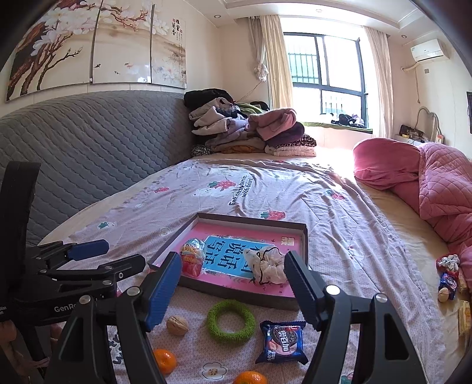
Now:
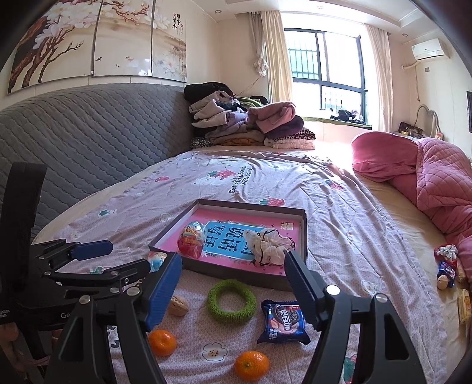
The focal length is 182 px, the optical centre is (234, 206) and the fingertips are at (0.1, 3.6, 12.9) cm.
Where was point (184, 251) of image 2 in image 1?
[184, 269]
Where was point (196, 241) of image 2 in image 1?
[196, 260]
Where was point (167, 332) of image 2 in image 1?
[167, 351]
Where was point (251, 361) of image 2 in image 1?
[249, 381]
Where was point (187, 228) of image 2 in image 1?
[186, 246]
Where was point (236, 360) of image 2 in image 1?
[235, 379]
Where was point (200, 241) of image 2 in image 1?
[199, 259]
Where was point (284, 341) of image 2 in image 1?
[282, 361]
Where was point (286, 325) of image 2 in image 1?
[284, 346]
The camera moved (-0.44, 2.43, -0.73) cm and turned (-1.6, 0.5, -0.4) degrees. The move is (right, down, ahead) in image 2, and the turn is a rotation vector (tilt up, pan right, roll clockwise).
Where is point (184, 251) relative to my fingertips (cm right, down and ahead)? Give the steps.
In image 1: (184, 269)
Lens distortion: too large to triangulate
Depth ≈ 33.4 cm
Right of the camera ≈ -9.5 cm
Down from the camera ≈ 8.6 cm
From the fingertips = (right, down, depth) - fingertips = (-9.5, 8.6, 33.4) - (0.1, 3.6, 12.9) = (-9.6, 5.0, 20.5) cm
Would closing now pinch that exact spot? no
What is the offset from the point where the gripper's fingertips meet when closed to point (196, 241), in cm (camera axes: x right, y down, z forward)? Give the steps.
In image 1: (196, 260)
Lens distortion: too large to triangulate
Depth ≈ 33.6 cm
Right of the camera ≈ -7.1 cm
Down from the camera ≈ 6.6 cm
From the fingertips = (right, down, depth) - fingertips = (-7.1, 6.6, 33.6) - (0.1, 3.6, 12.9) = (-7.2, 3.0, 20.7) cm
Would closing now pinch that exact spot? no
